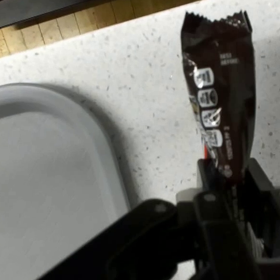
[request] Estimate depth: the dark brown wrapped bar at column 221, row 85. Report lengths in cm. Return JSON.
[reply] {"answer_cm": 13.2}
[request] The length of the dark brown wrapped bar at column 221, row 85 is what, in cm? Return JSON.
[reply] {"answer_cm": 7.2}
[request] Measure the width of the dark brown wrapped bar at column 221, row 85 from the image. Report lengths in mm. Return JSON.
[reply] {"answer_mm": 23}
